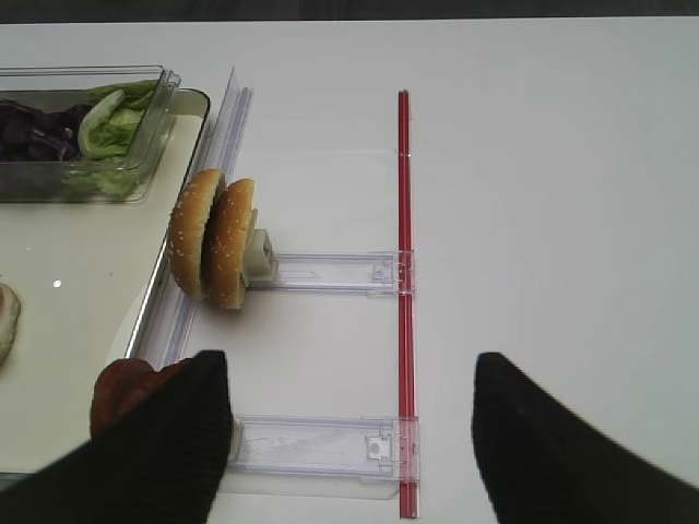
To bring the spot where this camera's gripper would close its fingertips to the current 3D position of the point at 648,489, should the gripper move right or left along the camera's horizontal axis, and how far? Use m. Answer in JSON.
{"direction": "right", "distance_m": 0.037}

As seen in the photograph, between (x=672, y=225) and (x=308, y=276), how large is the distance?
0.29 metres

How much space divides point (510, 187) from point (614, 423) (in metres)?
0.21

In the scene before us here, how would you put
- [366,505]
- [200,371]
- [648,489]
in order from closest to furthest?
[648,489] < [200,371] < [366,505]

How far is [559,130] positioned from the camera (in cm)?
50.4

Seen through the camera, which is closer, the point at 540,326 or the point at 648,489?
the point at 648,489

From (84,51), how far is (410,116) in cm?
38.8

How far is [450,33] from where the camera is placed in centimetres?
61.3

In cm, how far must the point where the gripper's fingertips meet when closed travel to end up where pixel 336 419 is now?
23.8

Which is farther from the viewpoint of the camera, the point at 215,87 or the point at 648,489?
the point at 215,87

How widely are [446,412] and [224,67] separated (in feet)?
1.44

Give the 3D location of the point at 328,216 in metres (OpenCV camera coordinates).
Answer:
(-0.021, -0.024, 0.451)

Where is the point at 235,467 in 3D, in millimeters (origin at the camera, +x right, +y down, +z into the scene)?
(-72, 136, 328)

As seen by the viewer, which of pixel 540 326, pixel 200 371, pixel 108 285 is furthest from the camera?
pixel 108 285

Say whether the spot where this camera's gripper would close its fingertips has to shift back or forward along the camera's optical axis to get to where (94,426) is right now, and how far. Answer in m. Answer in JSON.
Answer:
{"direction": "forward", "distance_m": 0.169}

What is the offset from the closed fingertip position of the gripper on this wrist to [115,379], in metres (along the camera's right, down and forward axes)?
(-0.130, 0.041, 0.176)

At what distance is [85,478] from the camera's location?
0.07 meters

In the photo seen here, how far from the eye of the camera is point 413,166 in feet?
1.59

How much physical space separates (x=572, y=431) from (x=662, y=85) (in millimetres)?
565

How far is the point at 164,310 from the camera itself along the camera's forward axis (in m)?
0.40

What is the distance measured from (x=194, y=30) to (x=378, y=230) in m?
0.38

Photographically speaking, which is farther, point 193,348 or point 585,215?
point 585,215

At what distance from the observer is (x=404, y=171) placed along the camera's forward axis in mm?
480

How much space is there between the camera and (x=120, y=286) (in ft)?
1.36

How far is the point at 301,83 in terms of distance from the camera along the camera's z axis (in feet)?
1.86

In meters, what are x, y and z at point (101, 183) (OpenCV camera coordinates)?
(-0.209, -0.051, 0.447)

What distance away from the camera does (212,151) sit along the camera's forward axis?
0.50m
